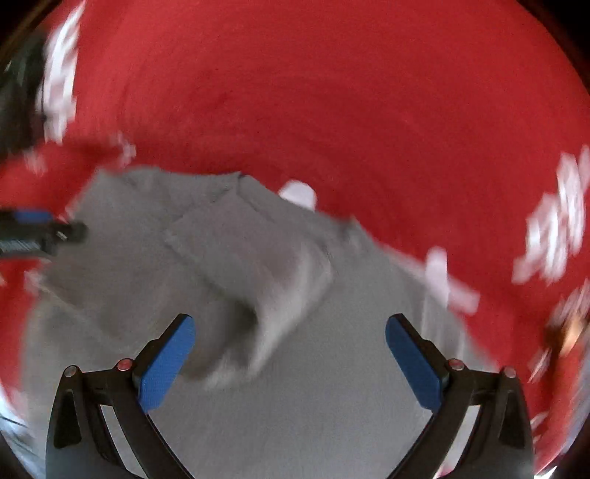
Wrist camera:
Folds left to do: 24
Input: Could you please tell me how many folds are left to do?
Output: There are 24 folds left to do.
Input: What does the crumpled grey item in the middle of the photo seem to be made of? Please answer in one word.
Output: Fabric
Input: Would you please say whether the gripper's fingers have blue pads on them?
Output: Yes, the gripper's fingers have blue pads on them.
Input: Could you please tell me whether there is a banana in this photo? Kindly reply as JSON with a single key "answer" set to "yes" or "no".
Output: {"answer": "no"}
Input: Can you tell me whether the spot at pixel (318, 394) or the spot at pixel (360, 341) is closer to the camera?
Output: The spot at pixel (318, 394)
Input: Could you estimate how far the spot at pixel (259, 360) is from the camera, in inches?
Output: About 7 inches
